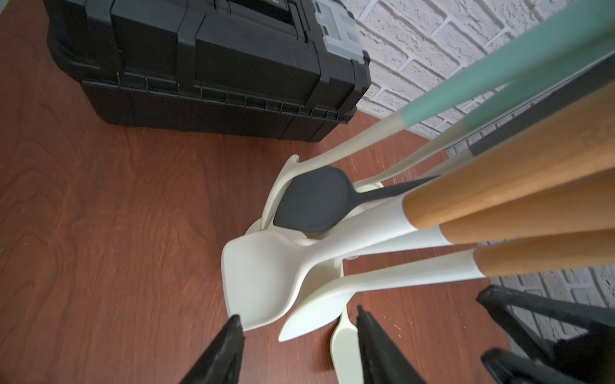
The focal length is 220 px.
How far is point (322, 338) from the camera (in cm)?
35.6
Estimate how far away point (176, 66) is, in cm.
24.7
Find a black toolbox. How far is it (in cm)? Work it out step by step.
Pixel: (206, 67)
Edge pixels: (62, 71), (369, 71)
Apparent size = 369 - 62 = 307 px
Physical size: about 39.2 cm
Distance from the camera = focal length * physical size / apparent size = 220 * 39.2 / 307 = 28.1 cm
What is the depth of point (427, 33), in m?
0.489
